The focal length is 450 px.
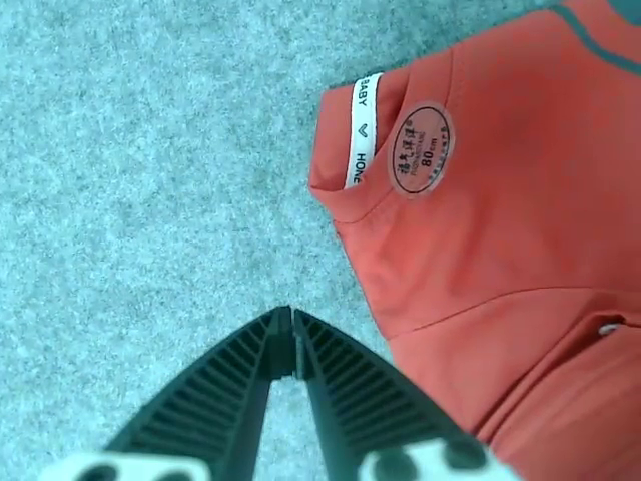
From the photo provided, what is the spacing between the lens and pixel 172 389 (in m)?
0.095

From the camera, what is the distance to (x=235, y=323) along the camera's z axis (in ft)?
0.733

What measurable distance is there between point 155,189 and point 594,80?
0.199 meters

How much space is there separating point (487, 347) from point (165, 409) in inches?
6.14

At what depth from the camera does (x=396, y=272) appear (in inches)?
7.98

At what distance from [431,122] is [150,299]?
0.159m

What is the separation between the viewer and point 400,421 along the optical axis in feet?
0.282

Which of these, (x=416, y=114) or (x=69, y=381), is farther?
(x=69, y=381)

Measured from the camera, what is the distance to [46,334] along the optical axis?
0.792ft

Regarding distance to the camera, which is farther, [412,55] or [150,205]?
[150,205]

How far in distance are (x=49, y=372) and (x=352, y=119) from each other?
8.15 inches

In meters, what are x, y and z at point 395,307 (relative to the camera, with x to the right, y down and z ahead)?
(0.035, 0.030, 0.206)

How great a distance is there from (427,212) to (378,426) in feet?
0.414

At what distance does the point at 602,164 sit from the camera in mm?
189

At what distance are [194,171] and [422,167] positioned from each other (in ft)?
0.348

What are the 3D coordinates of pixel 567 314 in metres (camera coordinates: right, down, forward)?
(0.108, 0.032, 0.197)

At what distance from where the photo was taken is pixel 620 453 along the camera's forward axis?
20.1 cm

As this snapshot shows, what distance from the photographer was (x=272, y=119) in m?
0.207

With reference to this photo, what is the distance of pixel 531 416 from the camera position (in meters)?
0.203

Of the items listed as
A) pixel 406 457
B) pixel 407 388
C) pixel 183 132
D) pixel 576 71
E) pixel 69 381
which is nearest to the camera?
pixel 406 457

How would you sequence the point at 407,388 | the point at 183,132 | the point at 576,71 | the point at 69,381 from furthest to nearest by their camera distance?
the point at 69,381 > the point at 183,132 > the point at 576,71 > the point at 407,388

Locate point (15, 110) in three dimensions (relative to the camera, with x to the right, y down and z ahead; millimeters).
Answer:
(-152, -66, 228)

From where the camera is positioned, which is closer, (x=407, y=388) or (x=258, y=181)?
(x=407, y=388)
